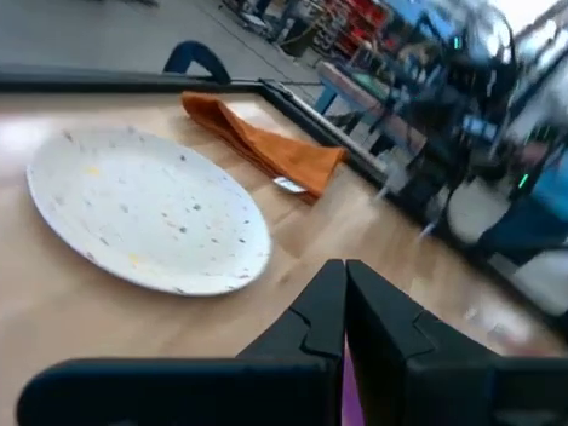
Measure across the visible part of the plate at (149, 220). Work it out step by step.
Physical span ≈ 19.3 cm
Edge pixels: (32, 159), (266, 262)
Apparent span = √((266 - 32)² + (262 - 159)²) = 256 px
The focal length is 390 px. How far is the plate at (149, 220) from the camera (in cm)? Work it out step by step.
Depth = focal length × physical span / apparent span = 390 × 19.3 / 256 = 29.4 cm
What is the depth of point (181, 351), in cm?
23.9
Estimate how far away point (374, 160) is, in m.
0.806
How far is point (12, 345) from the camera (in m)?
0.186
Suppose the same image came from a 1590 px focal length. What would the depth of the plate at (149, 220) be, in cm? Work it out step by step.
Depth = focal length × physical span / apparent span = 1590 × 19.3 / 256 = 119.9 cm
